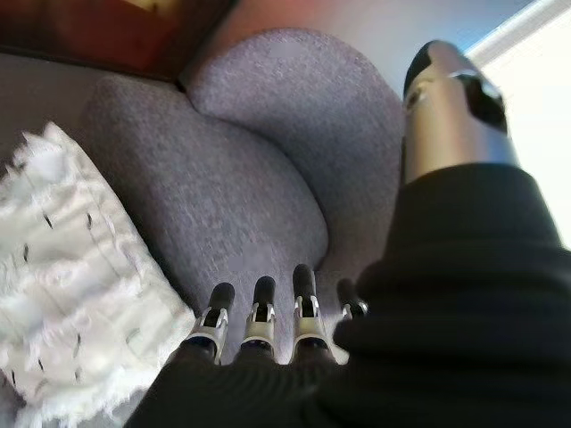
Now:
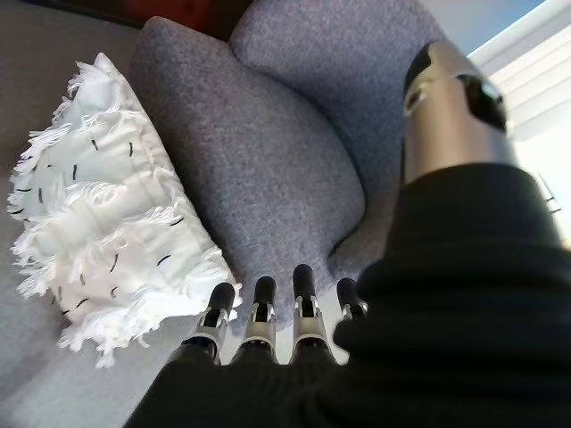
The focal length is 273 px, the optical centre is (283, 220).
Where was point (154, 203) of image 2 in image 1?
[118, 275]
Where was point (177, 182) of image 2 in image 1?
[142, 245]
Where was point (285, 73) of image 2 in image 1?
[244, 119]
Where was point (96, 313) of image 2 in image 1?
[58, 396]
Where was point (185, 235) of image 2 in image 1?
[154, 304]
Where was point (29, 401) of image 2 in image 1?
out of view
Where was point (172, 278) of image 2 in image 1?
[143, 353]
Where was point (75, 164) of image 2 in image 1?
[26, 243]
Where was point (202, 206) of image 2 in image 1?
[168, 263]
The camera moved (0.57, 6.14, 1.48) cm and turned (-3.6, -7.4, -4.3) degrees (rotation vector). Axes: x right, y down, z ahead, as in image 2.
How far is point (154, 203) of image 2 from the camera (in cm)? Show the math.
Match in image 1: (118, 275)
Lens distortion: small
With the camera's turn undone = (118, 275) rotated by (3.6, 7.4, 4.3) degrees = (161, 244)
Parallax in y = 244 - 203 = 41 px
Pixels from centre = 244 - 220 = 24 px
Depth = (focal length * move down - pixels from centre * move ahead) / parallax = (273 * 6.14 - 24 * 1.48) / 41 = (1676.22 - 35.52) / 41 = 1640.7 / 41 = 40.0 cm
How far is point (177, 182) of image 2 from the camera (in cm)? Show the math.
Match in image 1: (142, 245)
Lens distortion: small
With the camera's turn undone = (142, 245) rotated by (3.6, 7.4, 4.3) degrees = (184, 218)
Parallax in y = 218 - 182 = 36 px
Pixels from centre = 218 - 220 = -2 px
Depth = (focal length * move down - pixels from centre * move ahead) / parallax = (273 * 6.14 - (-2) * 1.48) / 36 = (1676.22 - (-2.96)) / 36 = 1679.18 / 36 = 46.6 cm
